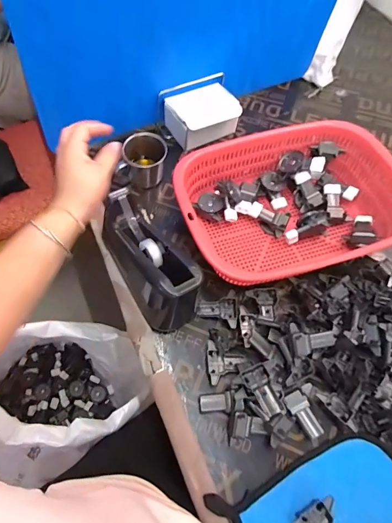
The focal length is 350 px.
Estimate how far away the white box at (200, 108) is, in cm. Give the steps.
Opposite edges: (165, 125), (236, 98)
Physical size ~ 15.1 cm
Size in pixels = sqrt((236 - 165)**2 + (125 - 98)**2) = 76 px
Distance = focal length * physical size / size in pixels = 350 * 15.1 / 76 = 69.5 cm
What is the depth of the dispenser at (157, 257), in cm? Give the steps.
Opposite edges: (117, 189), (189, 322)
Physical size ~ 22.3 cm
Size in pixels = sqrt((189 - 117)**2 + (322 - 189)**2) = 151 px
Distance = focal length * physical size / size in pixels = 350 * 22.3 / 151 = 51.7 cm
